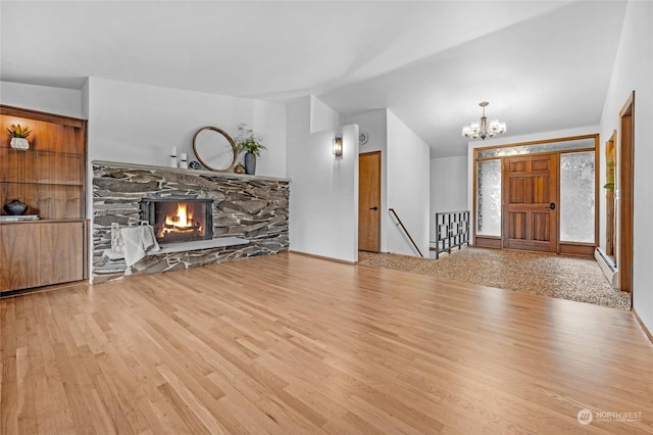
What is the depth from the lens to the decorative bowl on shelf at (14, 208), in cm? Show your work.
Opposite edges: (3, 207), (28, 207)
True size parallel to the image plane ≈ 28.4 cm
Size in the image = 28 - 3 = 25 px
Focal length ≈ 290 px
Depth = focal length × true size / size in the image = 290 × 28.4 / 25 = 329.4 cm
